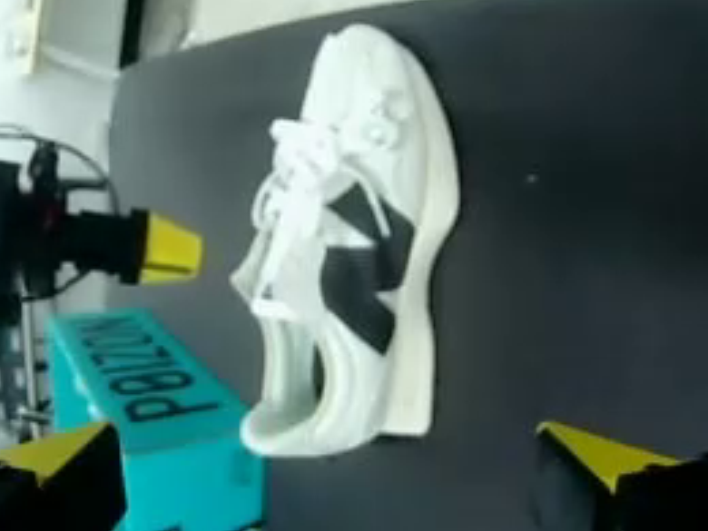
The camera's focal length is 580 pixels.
Query: Check which of the spot at pixel (85, 69) and the spot at pixel (630, 224) is farther from the camera.
Result: The spot at pixel (85, 69).
Query: Determine whether the spot at pixel (232, 91) is positioned at a distance of less than 1000 millimetres from the camera. (Y/N)
Result: Y.
Query: From the camera, how far is the spot at pixel (325, 115)? No need to be exact. Spell it out.
Result: Three hundred forty-eight millimetres.
Query: From the camera's point of view, which is nearer: the spot at pixel (25, 393) or the spot at pixel (164, 518)?
Result: The spot at pixel (164, 518).
Query: Estimate depth: the spot at pixel (77, 132). No need to be exact. Spell it out.
Result: Two thousand nine hundred ten millimetres.
